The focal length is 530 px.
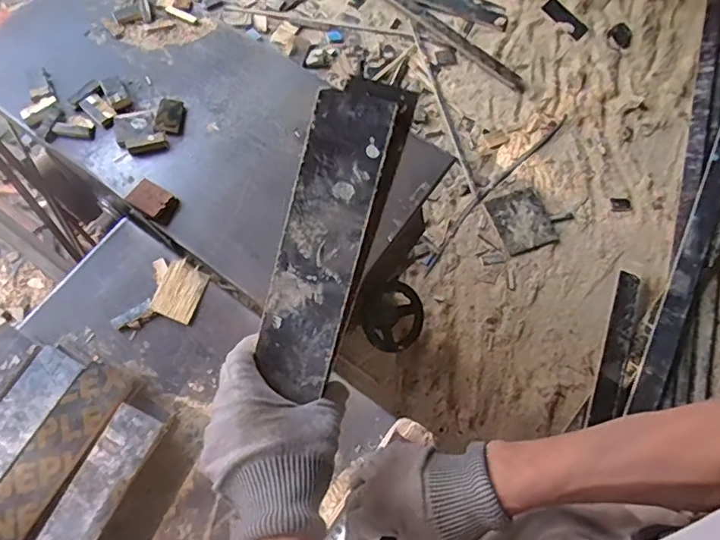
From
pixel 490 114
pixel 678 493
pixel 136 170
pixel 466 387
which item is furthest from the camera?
pixel 490 114

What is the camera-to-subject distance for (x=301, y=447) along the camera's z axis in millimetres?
375

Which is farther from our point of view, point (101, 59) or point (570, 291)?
point (570, 291)

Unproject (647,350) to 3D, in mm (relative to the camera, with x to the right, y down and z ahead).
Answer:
(803, 225, 1543)

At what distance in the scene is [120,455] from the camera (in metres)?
0.630

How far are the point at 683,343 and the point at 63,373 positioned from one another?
1.599 metres

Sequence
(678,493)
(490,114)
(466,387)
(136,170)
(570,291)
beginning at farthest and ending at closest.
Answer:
(490,114)
(570,291)
(466,387)
(136,170)
(678,493)

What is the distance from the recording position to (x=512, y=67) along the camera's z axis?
1.985 metres

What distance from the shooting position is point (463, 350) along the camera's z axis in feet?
5.068

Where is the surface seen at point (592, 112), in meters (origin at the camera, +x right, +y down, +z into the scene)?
(0.827, -0.564, 1.956)

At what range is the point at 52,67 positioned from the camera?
87.4 centimetres

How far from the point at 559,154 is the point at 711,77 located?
0.735 m

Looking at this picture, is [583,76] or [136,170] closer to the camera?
[136,170]

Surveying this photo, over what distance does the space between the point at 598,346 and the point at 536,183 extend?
571 millimetres

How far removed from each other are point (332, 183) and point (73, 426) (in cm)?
48.3

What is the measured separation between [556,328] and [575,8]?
128.9 cm

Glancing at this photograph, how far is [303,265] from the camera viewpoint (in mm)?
413

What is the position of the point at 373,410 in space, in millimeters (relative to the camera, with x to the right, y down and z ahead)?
(18, 193, 727)

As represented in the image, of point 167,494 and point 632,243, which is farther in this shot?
point 632,243

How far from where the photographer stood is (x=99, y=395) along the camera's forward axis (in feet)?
2.131

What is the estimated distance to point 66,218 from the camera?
1.086m

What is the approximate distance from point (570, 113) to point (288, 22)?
1052mm

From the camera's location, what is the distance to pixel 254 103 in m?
0.891
